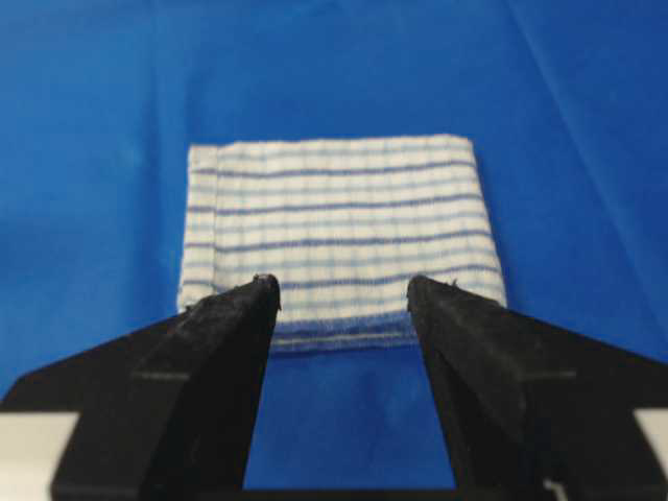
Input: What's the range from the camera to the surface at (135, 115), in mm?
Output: The camera is 467 millimeters from the surface at (135, 115).
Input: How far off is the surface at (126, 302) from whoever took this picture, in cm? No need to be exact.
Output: Looks like 38 centimeters.
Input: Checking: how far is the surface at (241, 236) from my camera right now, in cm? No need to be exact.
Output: I'd say 40 centimeters.
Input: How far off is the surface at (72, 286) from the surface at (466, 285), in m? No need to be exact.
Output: I get 0.23 meters.
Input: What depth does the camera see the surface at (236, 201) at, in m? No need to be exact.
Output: 0.41 meters or so.
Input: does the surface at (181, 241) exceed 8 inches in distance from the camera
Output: Yes
